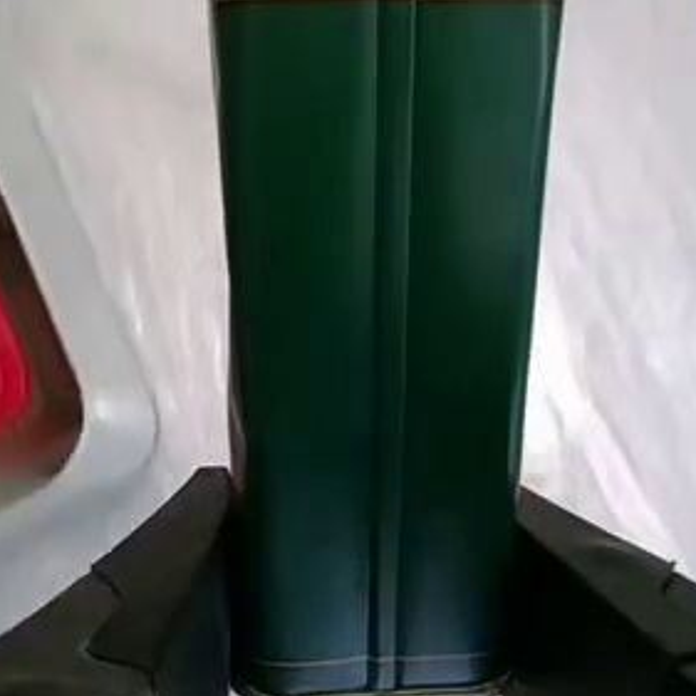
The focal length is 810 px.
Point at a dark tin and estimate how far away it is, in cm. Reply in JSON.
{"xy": [382, 291], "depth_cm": 7.6}
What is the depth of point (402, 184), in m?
0.074
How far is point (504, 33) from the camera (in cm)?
7.1
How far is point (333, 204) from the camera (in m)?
0.074
